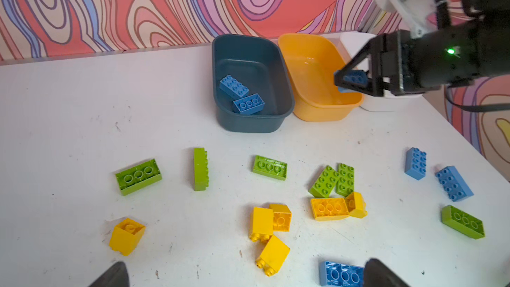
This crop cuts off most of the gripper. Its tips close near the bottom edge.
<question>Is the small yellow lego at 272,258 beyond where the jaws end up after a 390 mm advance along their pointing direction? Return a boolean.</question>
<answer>false</answer>
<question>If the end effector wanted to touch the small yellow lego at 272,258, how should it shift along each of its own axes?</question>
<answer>right by 45 mm, then down by 204 mm, then forward by 172 mm</answer>
